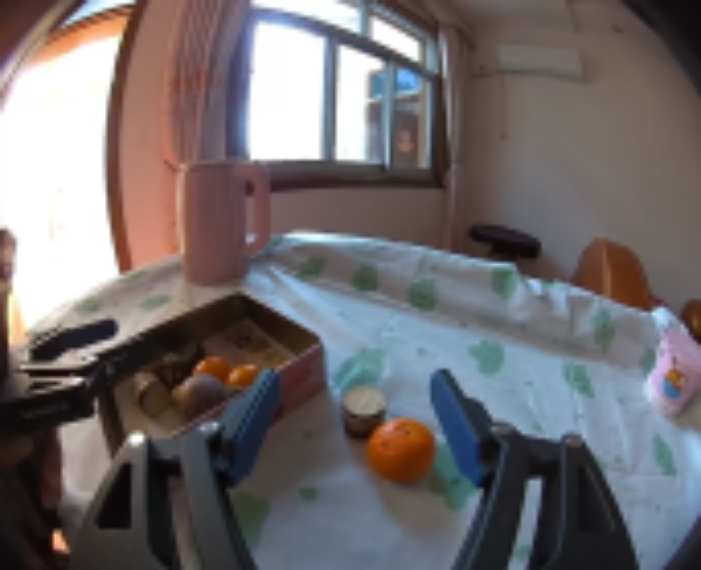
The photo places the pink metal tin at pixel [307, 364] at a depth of 21.0 cm.
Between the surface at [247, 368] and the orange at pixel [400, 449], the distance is 13.6 cm.
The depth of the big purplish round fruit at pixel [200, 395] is 15.5 cm.
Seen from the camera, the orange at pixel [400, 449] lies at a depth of 14.5 cm.
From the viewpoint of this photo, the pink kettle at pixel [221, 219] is 39.9 cm away.
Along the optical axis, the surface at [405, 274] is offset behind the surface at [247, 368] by 18.4 cm.
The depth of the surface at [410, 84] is 160.5 cm.
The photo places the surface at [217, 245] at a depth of 41.3 cm.
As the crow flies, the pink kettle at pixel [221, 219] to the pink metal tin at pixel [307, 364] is 32.3 cm.
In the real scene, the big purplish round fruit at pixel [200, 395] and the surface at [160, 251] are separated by 106.1 cm, point to point.
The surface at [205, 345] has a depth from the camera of 27.6 cm.
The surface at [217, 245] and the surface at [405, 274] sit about 31.5 cm from each other.
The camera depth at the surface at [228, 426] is 7.4 cm.
